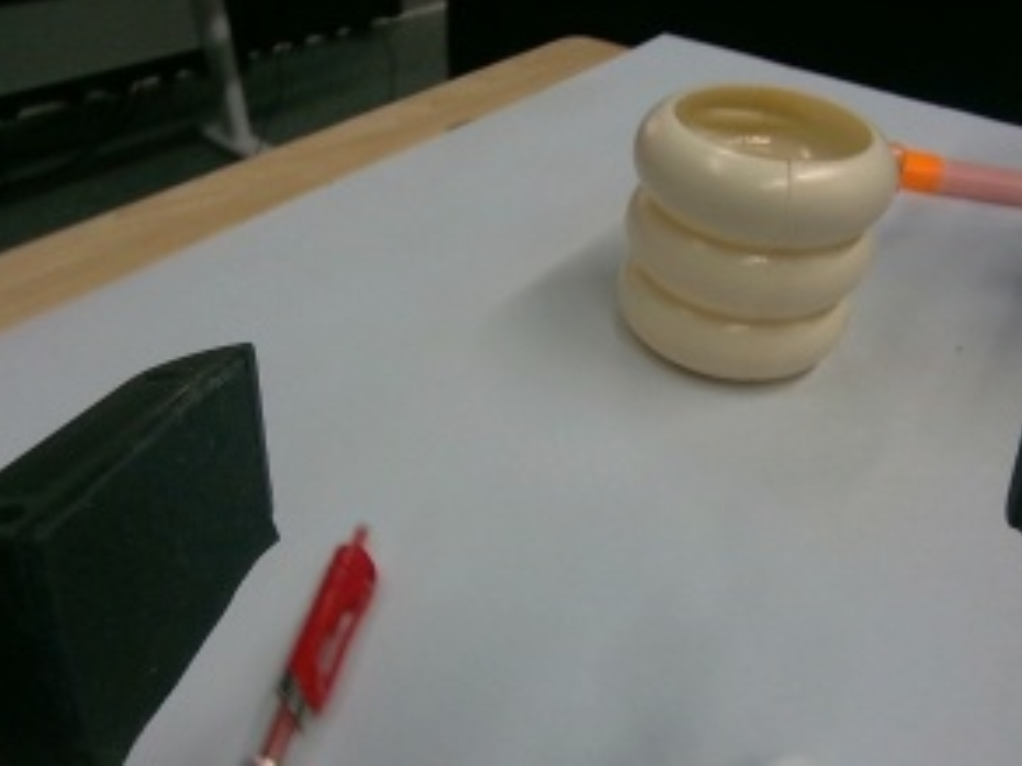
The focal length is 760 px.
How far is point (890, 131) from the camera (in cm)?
56.4
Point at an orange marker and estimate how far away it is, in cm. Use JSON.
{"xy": [936, 176], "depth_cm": 47.7}
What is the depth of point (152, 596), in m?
0.067
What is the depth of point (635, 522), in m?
0.264
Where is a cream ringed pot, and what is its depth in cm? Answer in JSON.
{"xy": [764, 166], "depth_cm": 26.8}
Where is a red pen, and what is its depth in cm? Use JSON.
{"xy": [348, 582], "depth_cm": 22.9}
